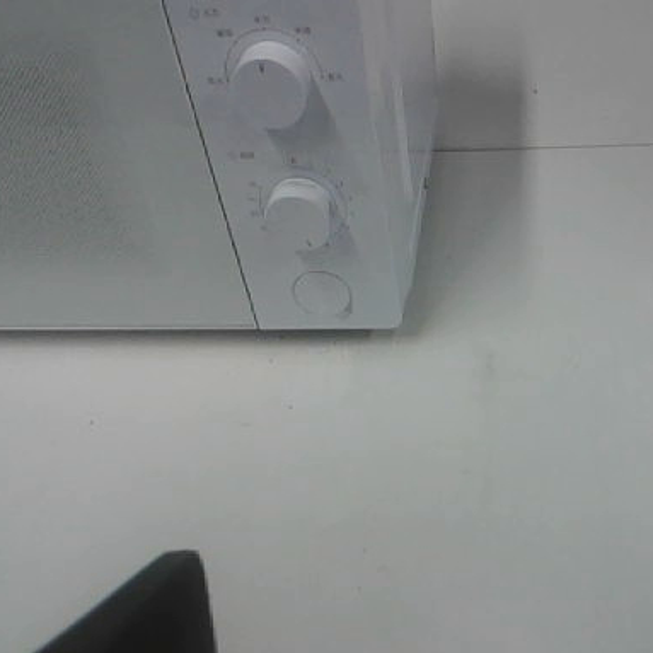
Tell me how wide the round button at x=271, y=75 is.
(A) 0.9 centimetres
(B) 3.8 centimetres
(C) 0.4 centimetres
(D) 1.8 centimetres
B
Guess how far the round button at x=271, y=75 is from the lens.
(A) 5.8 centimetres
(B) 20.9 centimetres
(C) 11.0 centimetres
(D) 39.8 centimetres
D
